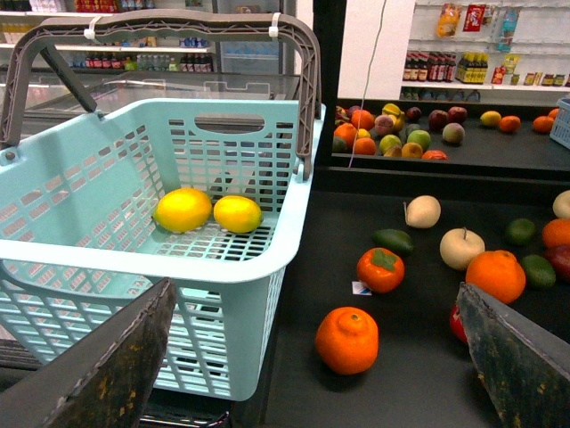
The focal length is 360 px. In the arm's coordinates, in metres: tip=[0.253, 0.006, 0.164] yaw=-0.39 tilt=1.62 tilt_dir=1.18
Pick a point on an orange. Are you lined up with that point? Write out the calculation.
Orange: at (347, 339)
Where the gripper would land, going straight down: below the image
Error right in the image: about 0.087 m
Error up in the image: about 0.277 m
Image right, in the arm's axes = (cos(yaw), sin(yaw)) = (cos(-0.39), sin(-0.39)) = (0.925, -0.380)
Image up, in the arm's axes = (-sin(yaw), cos(yaw)) = (0.380, 0.925)
Move = error right * image right + error up * image up = 0.087 * (0.925, -0.380) + 0.277 * (0.380, 0.925) = (0.186, 0.223) m
Target = tip + move = (0.253, 0.006) + (0.186, 0.223) = (0.439, 0.229) m
Length of the move = sqrt(0.186^2 + 0.223^2) = 0.290 m
Lined up (within 0.02 m)? 0.290 >= 0.02, so no
